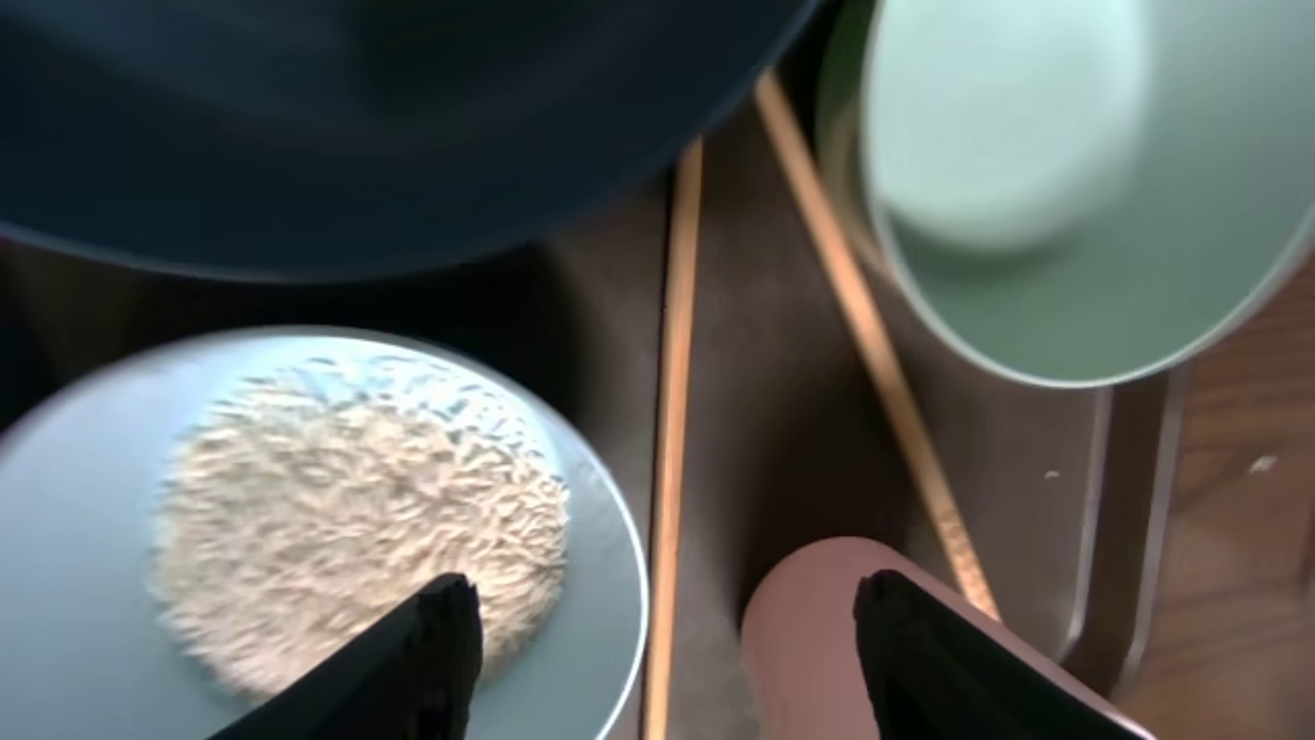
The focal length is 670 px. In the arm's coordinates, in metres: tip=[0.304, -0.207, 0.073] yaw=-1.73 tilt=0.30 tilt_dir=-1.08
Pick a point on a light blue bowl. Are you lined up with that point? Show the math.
Light blue bowl: at (97, 677)
Going straight down, the gripper lands at: (582, 416)
Error right in the picture ≈ -0.101 m
Error up in the picture ≈ -0.038 m
Picture right, in the arm's axes = (cos(yaw), sin(yaw)) = (cos(-1.73), sin(-1.73)) = (-0.159, -0.987)
Picture up, in the arm's axes = (-sin(yaw), cos(yaw)) = (0.987, -0.159)
Move = error right · picture right + error up · picture up = -0.101 · (-0.159, -0.987) + (-0.038) · (0.987, -0.159) = (-0.021, 0.106) m
Target = tip + move = (0.304, -0.207) + (-0.021, 0.106) = (0.283, -0.101) m
Distance to move = √((-0.021)² + 0.106²) = 0.108 m
Lined up (within 0.02 m)? 0.108 ≥ 0.02, so no
